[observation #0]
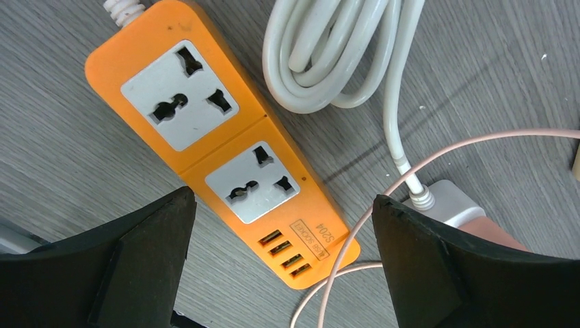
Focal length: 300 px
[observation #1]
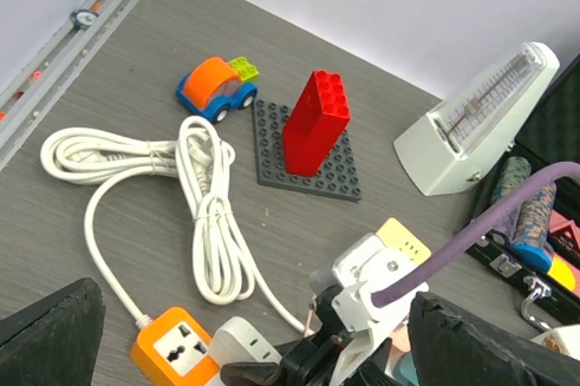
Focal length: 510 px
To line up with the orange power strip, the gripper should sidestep left.
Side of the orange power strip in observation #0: left.
